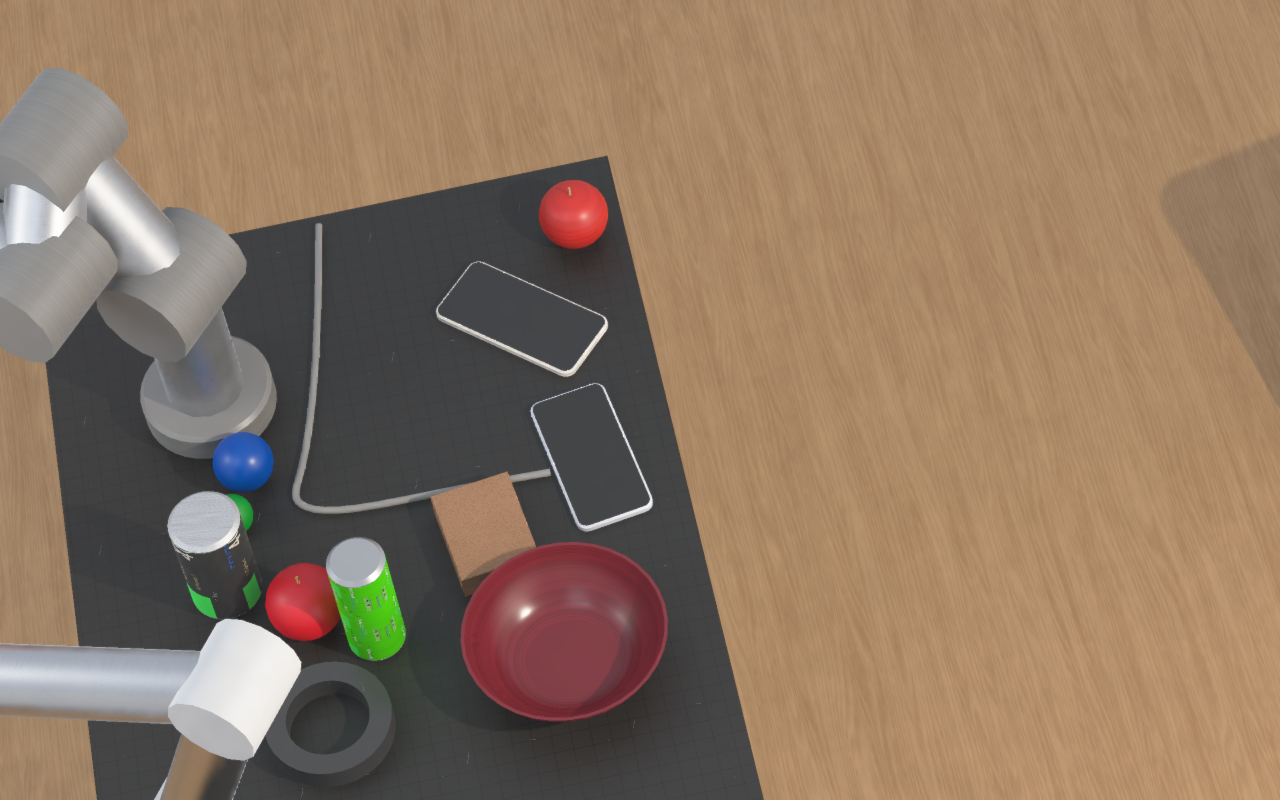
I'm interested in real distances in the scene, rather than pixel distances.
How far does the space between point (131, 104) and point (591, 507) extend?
1.712m

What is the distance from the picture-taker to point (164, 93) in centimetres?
483.7

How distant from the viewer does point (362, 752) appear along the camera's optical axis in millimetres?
3178

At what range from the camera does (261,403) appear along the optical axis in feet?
11.140

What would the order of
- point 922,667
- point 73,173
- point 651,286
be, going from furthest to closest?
point 651,286
point 922,667
point 73,173

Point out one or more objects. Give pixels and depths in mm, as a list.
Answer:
- bowl (564, 631): 3255 mm

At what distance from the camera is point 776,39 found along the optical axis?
4793 millimetres

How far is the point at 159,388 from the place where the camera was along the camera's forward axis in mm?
3415

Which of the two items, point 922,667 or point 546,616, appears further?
point 922,667

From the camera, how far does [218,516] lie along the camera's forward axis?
10.559 feet

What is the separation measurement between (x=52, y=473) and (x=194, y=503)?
130.8 centimetres

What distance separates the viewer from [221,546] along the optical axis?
3.204 metres

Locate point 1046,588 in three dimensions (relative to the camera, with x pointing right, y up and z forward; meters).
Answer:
(0.484, -0.224, 4.264)

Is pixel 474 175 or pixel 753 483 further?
pixel 474 175

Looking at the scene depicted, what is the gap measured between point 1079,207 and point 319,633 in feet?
5.419

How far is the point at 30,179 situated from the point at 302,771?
57.4 centimetres

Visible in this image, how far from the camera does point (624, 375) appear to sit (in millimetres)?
3417

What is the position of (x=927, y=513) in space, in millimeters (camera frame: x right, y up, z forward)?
(348, -138, 4340)
